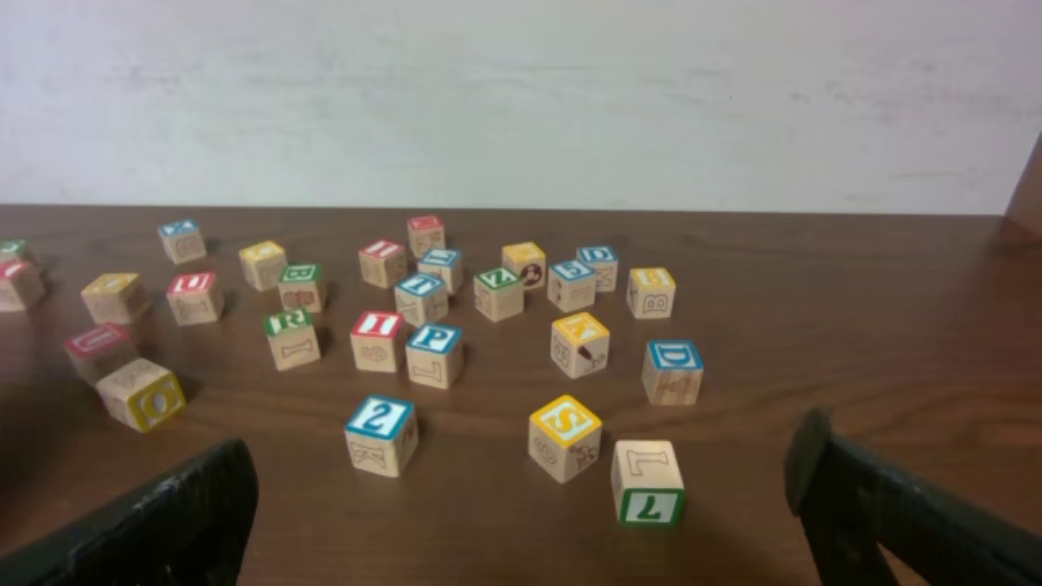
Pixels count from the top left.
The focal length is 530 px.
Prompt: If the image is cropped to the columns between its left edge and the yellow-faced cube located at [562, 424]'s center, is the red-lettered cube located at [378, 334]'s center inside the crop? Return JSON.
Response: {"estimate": "yes"}

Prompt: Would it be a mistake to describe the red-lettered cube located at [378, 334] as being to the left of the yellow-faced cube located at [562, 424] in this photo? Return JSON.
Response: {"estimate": "no"}

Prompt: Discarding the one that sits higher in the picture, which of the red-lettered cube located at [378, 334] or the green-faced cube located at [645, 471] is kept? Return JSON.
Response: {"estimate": "the green-faced cube"}

